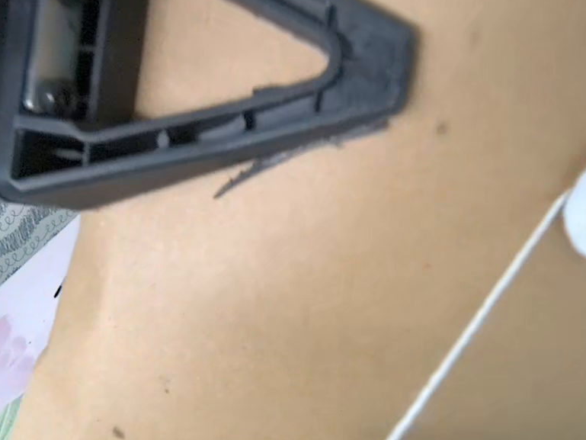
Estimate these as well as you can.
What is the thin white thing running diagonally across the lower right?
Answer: A string or cord
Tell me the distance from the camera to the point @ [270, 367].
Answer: Close to 0.110m.
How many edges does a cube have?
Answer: A cube has twelve edges.
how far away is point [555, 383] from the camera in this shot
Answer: The depth is 0.101m.
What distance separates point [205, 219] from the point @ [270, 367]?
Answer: Roughly 0.033m.
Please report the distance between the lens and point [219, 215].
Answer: Estimated at 0.110m.
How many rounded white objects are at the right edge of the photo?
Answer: One
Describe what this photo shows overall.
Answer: A plain tan-brown surface, like cardboard or brown paper, fills most of the view, with a few small dark marks on it. A black plastic frame, probably part of the gripper, reaches in from the upper left, and a white string runs to a rounded white object at the right edge. Some patterned and pale pinkish material shows at the lower left.
